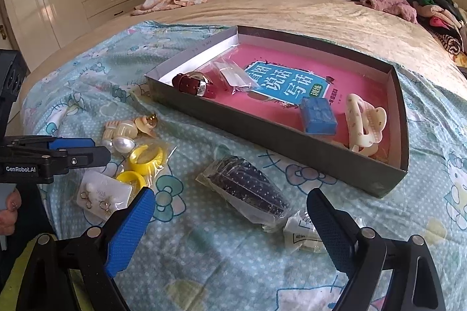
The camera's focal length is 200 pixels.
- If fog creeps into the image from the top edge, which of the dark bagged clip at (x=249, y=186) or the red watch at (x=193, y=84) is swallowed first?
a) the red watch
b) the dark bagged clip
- a
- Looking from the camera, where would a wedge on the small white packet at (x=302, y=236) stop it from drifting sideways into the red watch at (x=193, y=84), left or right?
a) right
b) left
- b
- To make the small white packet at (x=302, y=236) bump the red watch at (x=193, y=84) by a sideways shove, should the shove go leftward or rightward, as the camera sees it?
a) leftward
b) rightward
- a
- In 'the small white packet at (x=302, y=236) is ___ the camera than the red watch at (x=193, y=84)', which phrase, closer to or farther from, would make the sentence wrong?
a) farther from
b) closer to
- a
